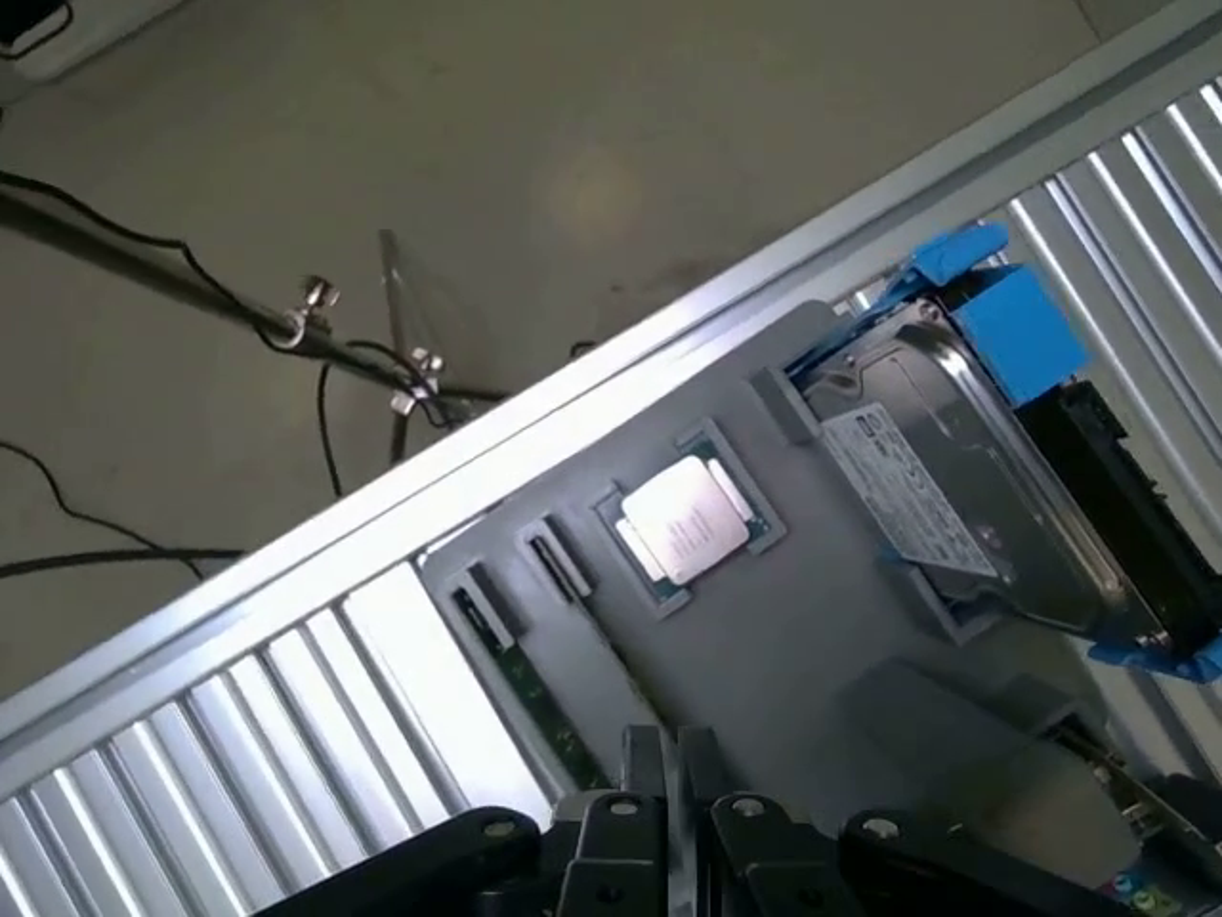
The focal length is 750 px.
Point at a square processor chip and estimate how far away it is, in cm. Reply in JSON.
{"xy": [686, 518], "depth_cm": 30.0}
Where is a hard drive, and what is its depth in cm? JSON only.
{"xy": [957, 507], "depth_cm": 21.0}
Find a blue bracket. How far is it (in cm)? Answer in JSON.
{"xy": [1012, 316], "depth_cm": 16.3}
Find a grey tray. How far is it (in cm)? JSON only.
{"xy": [841, 652], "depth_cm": 30.9}
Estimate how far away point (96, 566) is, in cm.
114.8
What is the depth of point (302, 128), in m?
1.195
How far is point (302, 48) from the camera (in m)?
1.204
